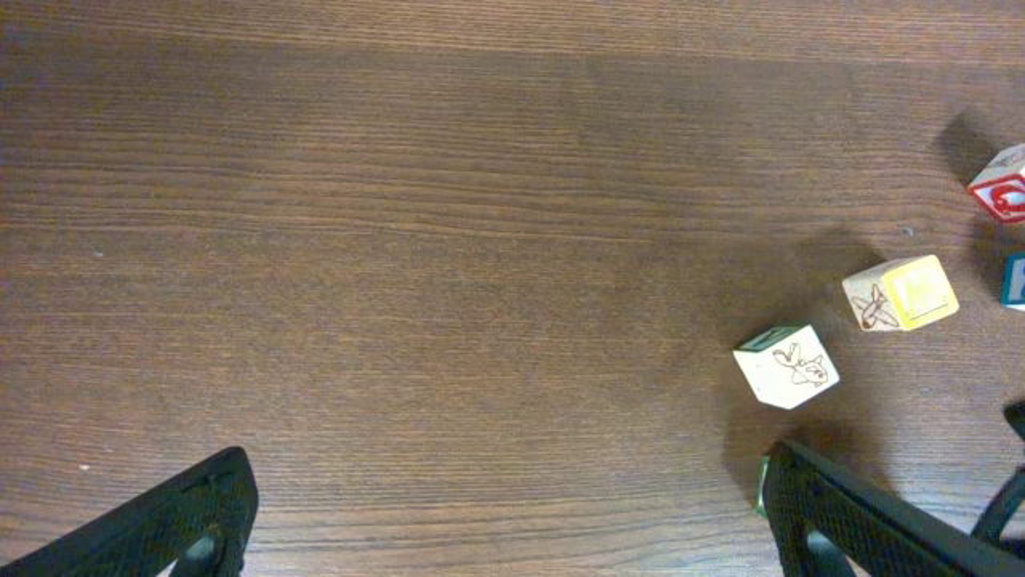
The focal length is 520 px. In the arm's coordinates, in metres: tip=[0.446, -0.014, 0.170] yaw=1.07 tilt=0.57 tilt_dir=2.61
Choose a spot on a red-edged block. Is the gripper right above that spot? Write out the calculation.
Red-edged block: at (998, 185)
Going straight down, the gripper lands at: (503, 393)
Gap right in the picture ≈ 0.262 m
Gap up in the picture ≈ 0.114 m
Picture right, in the arm's axes = (cos(yaw), sin(yaw)) = (cos(1.07), sin(1.07)) = (0.480, 0.877)
Picture up, in the arm's axes = (-sin(yaw), cos(yaw)) = (-0.877, 0.480)
Move = gap right * picture right + gap up * picture up = 0.262 * (0.480, 0.877) + 0.114 * (-0.877, 0.480) = (0.026, 0.284) m
Target = tip + move = (0.446, -0.014) + (0.026, 0.284) = (0.472, 0.270) m
Length of the move = sqrt(0.026^2 + 0.284^2) = 0.285 m
Lined up (within 0.02 m)? 0.285 >= 0.02, so no
